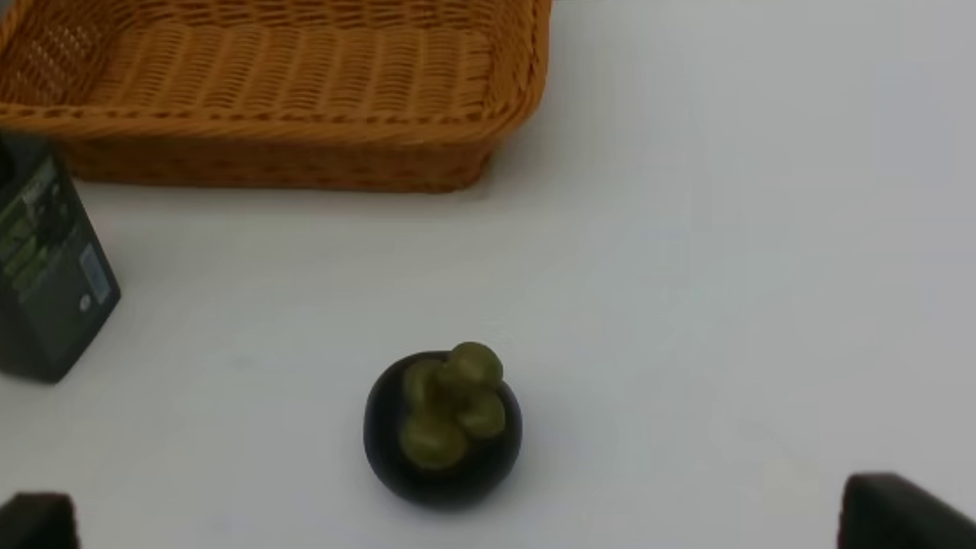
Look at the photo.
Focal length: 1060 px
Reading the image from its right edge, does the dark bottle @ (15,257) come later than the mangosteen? yes
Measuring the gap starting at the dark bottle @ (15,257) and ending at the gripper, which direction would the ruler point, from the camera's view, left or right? right
